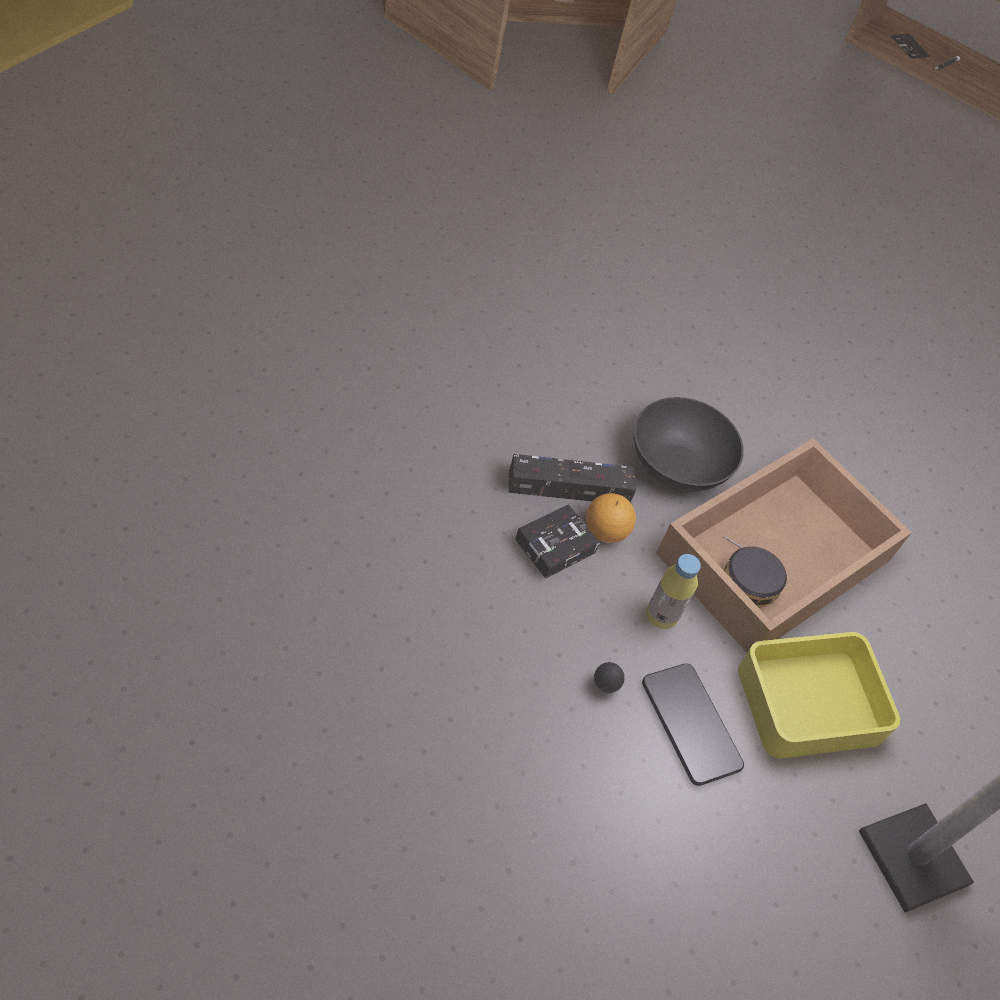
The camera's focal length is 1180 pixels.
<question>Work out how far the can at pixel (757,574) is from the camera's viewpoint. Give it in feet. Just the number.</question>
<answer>5.4</answer>
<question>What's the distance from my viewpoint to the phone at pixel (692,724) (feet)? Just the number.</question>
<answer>5.0</answer>
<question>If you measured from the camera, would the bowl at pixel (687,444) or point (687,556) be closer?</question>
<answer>point (687,556)</answer>
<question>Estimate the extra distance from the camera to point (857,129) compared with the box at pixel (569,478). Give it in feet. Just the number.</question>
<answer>2.3</answer>
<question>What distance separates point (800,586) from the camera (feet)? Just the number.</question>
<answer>5.6</answer>
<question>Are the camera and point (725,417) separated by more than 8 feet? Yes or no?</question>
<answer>no</answer>
